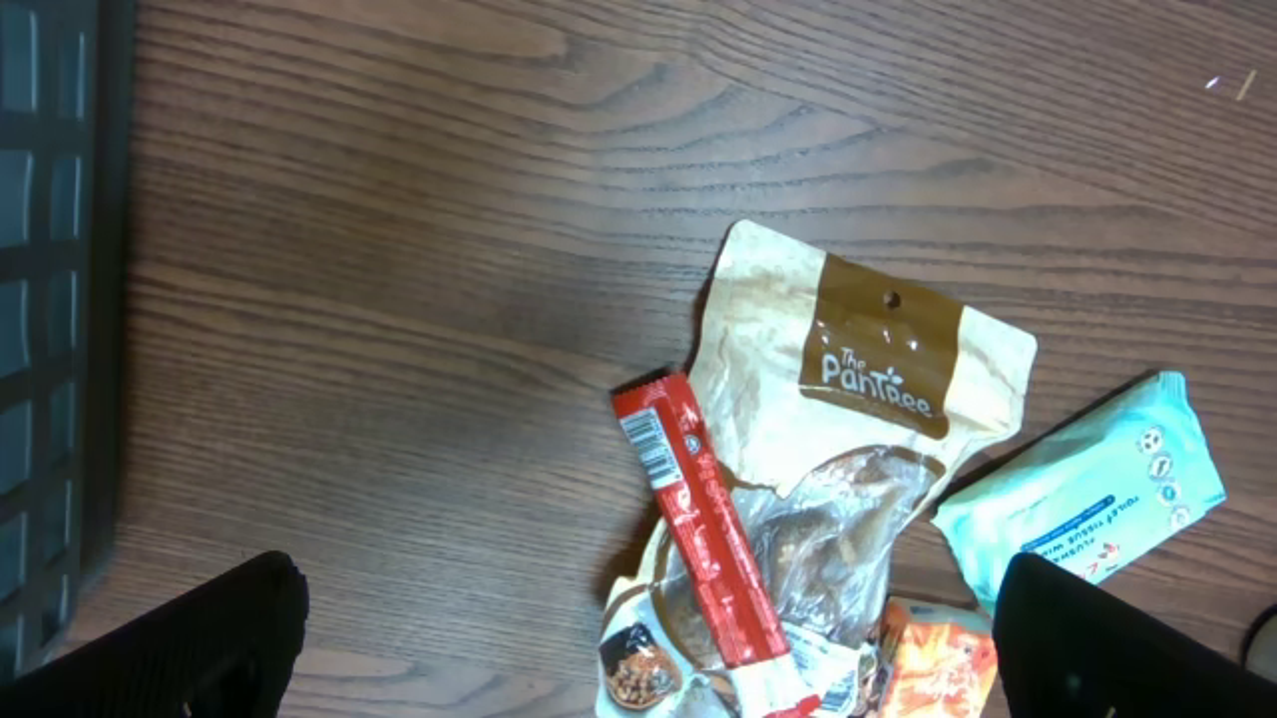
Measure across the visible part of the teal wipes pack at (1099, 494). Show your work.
Physical size ~ 12.7 cm
Edge pixels: (962, 574), (1202, 434)
Size in pixels = sqrt((1202 - 962)**2 + (574 - 434)**2) = 278 px
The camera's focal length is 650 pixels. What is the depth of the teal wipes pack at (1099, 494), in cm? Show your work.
Depth = focal length * physical size / size in pixels = 650 * 12.7 / 278 = 29.7 cm
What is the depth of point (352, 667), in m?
0.297
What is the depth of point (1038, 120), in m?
0.274
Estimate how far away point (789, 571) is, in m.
0.279
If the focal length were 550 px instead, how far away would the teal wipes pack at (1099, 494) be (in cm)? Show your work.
Depth = focal length * physical size / size in pixels = 550 * 12.7 / 278 = 25.1 cm
